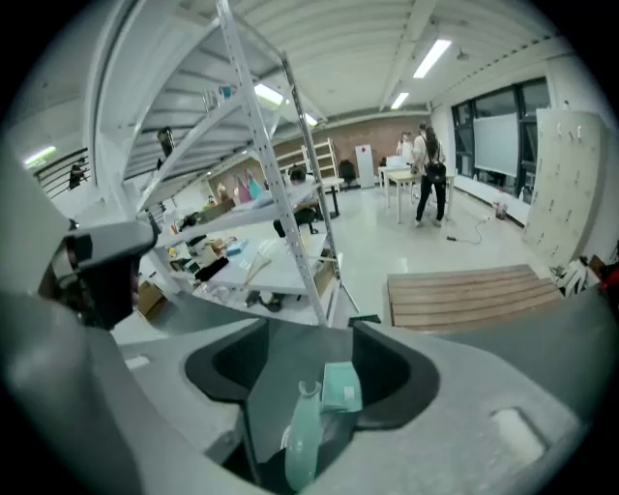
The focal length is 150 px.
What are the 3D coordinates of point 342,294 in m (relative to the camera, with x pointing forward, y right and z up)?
(1.369, 0.313, -0.442)

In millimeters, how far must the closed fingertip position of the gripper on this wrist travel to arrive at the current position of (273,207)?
484

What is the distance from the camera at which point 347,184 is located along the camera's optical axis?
504.0cm

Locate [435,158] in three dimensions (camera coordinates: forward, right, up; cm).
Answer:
(133.9, 158.2, 114.9)

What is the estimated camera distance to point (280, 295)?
4.157ft

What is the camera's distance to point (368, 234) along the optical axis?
2.199 m

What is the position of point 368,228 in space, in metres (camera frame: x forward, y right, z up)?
(2.341, 0.975, 0.337)

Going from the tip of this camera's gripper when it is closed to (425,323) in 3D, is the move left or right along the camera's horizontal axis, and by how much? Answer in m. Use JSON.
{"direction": "right", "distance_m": 0.786}

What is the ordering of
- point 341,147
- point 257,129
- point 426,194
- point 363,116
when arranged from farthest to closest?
point 341,147
point 363,116
point 426,194
point 257,129

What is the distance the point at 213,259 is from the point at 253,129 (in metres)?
1.190

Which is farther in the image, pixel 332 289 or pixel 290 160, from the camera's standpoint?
pixel 290 160

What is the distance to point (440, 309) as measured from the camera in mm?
818

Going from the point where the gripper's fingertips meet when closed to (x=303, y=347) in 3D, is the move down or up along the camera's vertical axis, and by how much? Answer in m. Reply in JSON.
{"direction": "down", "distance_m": 0.502}

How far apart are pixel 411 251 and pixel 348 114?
15.787 feet

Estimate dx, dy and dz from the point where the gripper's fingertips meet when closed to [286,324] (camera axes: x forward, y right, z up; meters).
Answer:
(0.780, -0.147, -0.439)

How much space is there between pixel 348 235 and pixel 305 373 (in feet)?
6.592

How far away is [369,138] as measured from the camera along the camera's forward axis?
407.3cm

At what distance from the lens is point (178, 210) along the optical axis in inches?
50.74

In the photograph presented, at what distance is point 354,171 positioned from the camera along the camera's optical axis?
4.820 m

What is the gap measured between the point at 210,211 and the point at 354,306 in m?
1.292

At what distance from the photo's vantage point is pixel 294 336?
0.801 m

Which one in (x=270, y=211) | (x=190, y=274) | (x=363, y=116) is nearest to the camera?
(x=270, y=211)

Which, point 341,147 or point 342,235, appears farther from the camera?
point 341,147

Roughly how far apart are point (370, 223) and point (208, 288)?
2.695 m

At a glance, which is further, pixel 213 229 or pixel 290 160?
pixel 290 160

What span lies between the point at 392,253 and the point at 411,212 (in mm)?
1483

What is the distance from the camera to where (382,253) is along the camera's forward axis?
1727 mm
